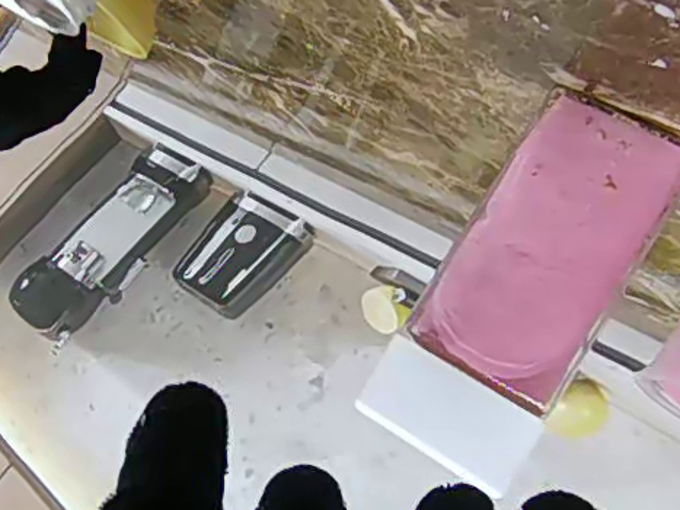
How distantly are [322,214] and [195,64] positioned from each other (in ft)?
0.619

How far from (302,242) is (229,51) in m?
0.242

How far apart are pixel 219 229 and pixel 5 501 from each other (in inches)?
11.73

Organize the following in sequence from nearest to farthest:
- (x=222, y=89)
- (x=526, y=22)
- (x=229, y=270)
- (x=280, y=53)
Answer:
(x=526, y=22) < (x=280, y=53) < (x=222, y=89) < (x=229, y=270)

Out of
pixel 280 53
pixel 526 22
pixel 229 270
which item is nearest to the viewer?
pixel 526 22

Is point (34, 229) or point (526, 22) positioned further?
point (34, 229)

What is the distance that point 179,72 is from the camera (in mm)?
579

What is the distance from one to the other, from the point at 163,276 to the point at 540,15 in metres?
0.506

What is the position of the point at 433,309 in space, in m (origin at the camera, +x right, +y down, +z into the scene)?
(0.031, 0.019, 0.279)

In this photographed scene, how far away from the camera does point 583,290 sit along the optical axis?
278 millimetres

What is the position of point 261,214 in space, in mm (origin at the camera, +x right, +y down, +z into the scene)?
(-73, -36, 716)

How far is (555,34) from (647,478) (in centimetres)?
34.3

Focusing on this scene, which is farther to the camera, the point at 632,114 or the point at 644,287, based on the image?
the point at 644,287

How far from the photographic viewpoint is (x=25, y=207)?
32.00 inches

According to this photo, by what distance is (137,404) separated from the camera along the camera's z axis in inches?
25.02

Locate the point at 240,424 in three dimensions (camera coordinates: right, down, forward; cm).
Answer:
(-7.8, 13.0, 60.1)

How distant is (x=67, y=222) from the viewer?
0.774 meters

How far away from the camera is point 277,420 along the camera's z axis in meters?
0.597

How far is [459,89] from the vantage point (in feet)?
1.139

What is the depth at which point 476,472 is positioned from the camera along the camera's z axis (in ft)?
0.864

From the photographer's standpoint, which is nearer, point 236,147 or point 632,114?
point 632,114

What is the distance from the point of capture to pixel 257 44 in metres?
0.435

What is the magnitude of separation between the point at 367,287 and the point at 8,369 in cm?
33.8
